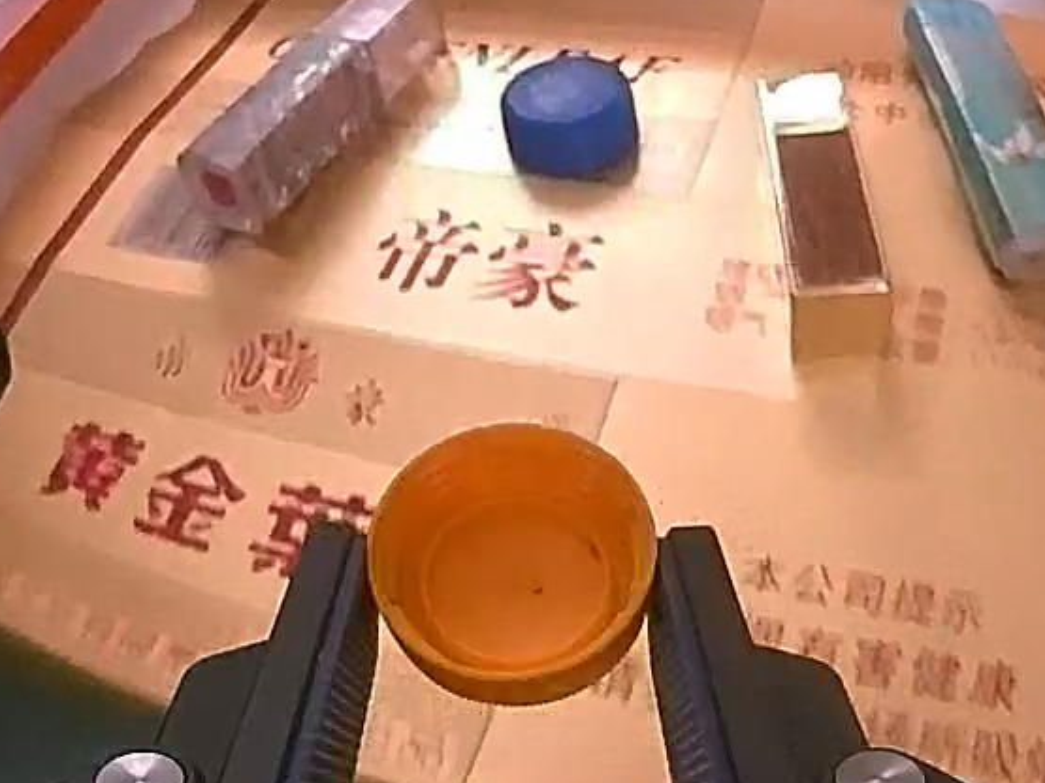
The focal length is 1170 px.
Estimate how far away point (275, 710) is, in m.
0.088
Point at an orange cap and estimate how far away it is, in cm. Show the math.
Position in the image: (511, 561)
Edges: (478, 702), (540, 425)
Span in the image = √((540 − 478)² + (702 − 425)²) = 284 px
True span ≈ 3.1 cm
Distance = focal length × true span ÷ span in the image = 1170 × 3.1 ÷ 284 = 12.8 cm
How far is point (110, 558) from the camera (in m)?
0.211
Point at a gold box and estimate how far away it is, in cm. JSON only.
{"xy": [821, 236], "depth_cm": 20.4}
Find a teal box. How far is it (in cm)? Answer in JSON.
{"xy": [1006, 138], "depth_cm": 22.2}
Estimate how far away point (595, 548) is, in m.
0.121
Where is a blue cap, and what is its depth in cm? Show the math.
Position in the image: (567, 123)
Edges: (499, 117), (637, 117)
Span in the image = 637 − 499 = 138 px
True span ≈ 3.0 cm
Distance = focal length × true span ÷ span in the image = 1170 × 3.0 ÷ 138 = 25.4 cm
